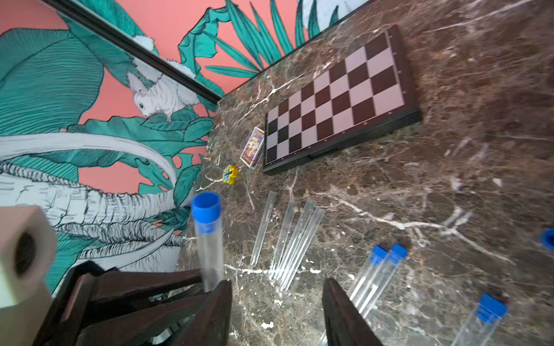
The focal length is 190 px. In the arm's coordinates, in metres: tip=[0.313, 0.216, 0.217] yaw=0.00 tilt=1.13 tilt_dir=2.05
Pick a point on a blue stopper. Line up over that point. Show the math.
Blue stopper: at (491, 310)
Spot straight below the gripper: (397, 286)
Error right in the image ≈ 0.072 m
Error up in the image ≈ -0.017 m
Image right, in the arm's axes = (cos(yaw), sin(yaw)) = (cos(0.00), sin(0.00)) = (1.000, 0.000)
Image up, in the arm's axes = (-sin(yaw), cos(yaw)) = (0.000, 1.000)
Move = error right · image right + error up · image up = 0.072 · (1.000, 0.000) + (-0.017) · (0.000, 1.000) = (0.072, -0.017) m
Target = tip + move = (0.313, 0.216) + (0.072, -0.017) = (0.385, 0.199) m
Length of the move = √(0.072² + (-0.017)²) = 0.074 m
Already lined up (within 0.02 m)? 0.074 ≥ 0.02, so no
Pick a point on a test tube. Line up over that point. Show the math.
Test tube: at (206, 202)
Spot straight below the gripper: (397, 286)
Error right in the image ≈ -0.022 m
Error up in the image ≈ 0.039 m
Image right, in the arm's axes = (cos(yaw), sin(yaw)) = (cos(0.00), sin(0.00)) = (1.000, 0.000)
Image up, in the arm's axes = (-sin(yaw), cos(yaw)) = (0.000, 1.000)
Move = error right · image right + error up · image up = -0.022 · (1.000, 0.000) + 0.039 · (0.000, 1.000) = (-0.022, 0.039) m
Target = tip + move = (0.313, 0.216) + (-0.022, 0.039) = (0.291, 0.255) m
Length of the move = √((-0.022)² + 0.039²) = 0.045 m
Already lined up (within 0.02 m)? 0.045 ≥ 0.02, so no
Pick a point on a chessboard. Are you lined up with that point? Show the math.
Chessboard: at (356, 103)
Spot straight below the gripper: (397, 286)
Error right in the image ≈ 0.013 m, ignoring height (the point only appears left of the landing spot because of the viewpoint)
Error up in the image ≈ 0.229 m
Image right, in the arm's axes = (cos(yaw), sin(yaw)) = (cos(0.00), sin(0.00)) = (1.000, 0.000)
Image up, in the arm's axes = (-sin(yaw), cos(yaw)) = (0.000, 1.000)
Move = error right · image right + error up · image up = 0.013 · (1.000, 0.000) + 0.229 · (0.000, 1.000) = (0.013, 0.229) m
Target = tip + move = (0.313, 0.216) + (0.013, 0.229) = (0.326, 0.445) m
Length of the move = √(0.013² + 0.229²) = 0.229 m
Lined up (within 0.02 m)? 0.229 ≥ 0.02, so no
